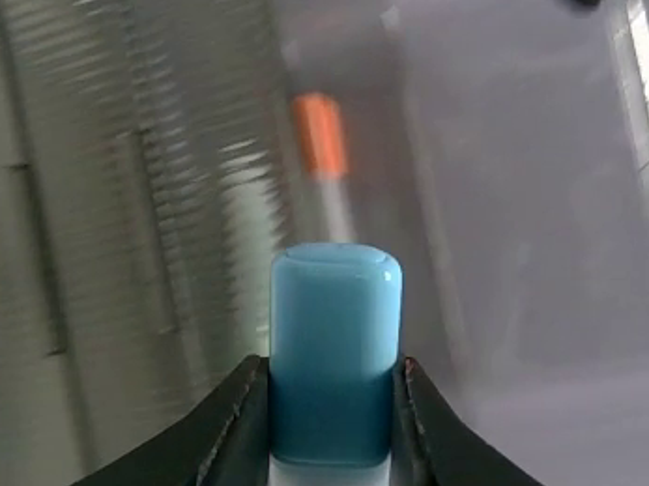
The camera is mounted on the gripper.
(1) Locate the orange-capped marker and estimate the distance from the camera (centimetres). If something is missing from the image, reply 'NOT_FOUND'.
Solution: [320, 159], 39.5 centimetres
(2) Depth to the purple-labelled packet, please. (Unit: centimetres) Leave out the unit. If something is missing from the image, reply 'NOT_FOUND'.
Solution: NOT_FOUND
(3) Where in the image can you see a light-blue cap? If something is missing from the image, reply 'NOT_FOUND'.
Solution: [333, 357]
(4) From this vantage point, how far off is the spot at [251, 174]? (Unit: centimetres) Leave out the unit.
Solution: 24.1
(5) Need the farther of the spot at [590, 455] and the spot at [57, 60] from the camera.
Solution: spot at [590, 455]
